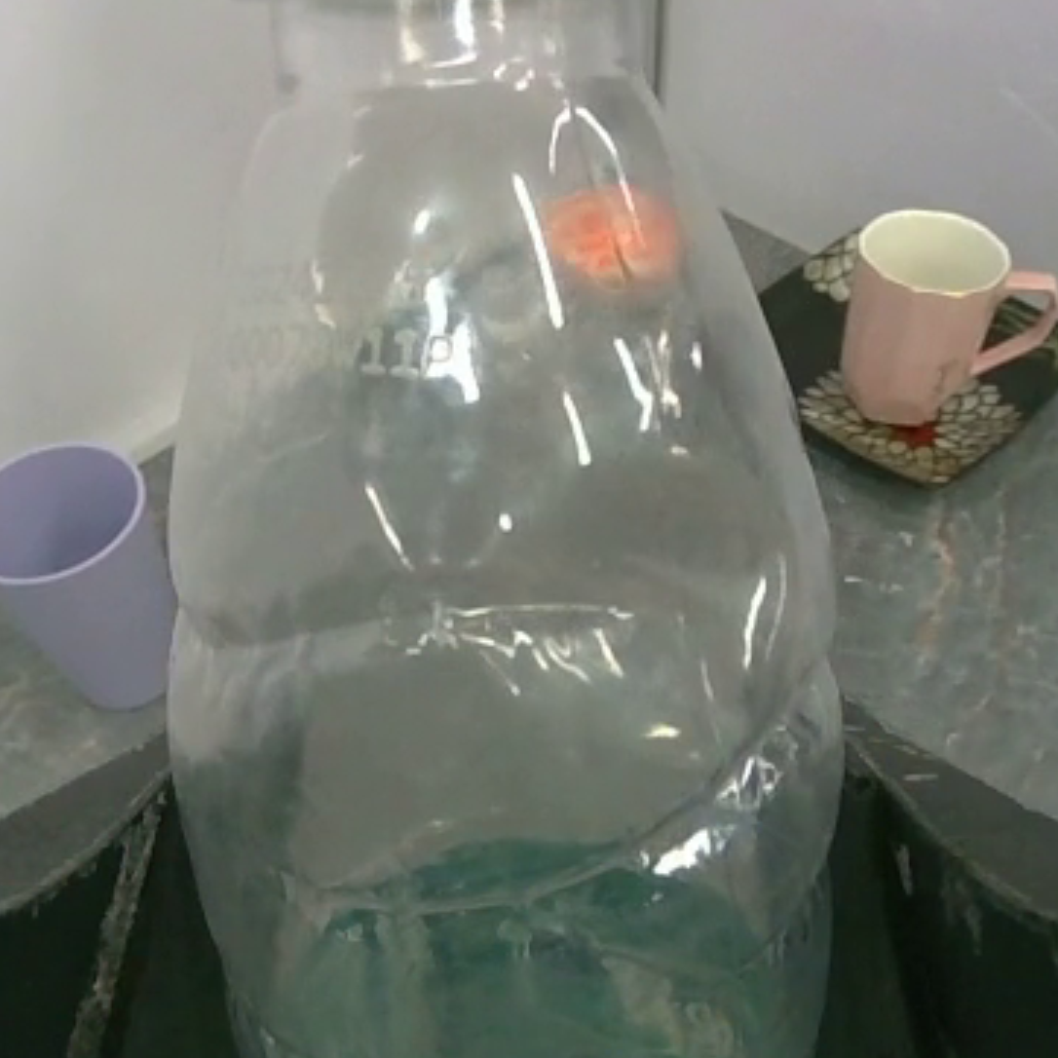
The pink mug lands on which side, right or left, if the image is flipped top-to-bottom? right
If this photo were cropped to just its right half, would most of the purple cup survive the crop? no
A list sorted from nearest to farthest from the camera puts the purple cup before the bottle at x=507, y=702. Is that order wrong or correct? wrong
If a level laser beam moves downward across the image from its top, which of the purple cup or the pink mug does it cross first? the pink mug
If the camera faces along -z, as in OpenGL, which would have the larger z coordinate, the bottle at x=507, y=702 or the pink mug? the bottle
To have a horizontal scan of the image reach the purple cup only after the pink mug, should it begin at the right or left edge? right
